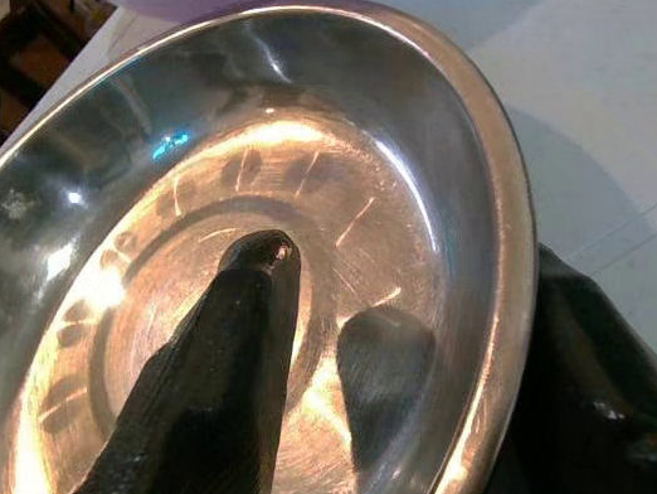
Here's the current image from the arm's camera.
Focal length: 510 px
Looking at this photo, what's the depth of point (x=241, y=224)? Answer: 15.1 cm
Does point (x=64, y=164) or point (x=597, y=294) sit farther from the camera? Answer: point (x=64, y=164)
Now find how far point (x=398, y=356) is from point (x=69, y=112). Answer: 13.1 cm
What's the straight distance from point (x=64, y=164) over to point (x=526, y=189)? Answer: 15.1 cm
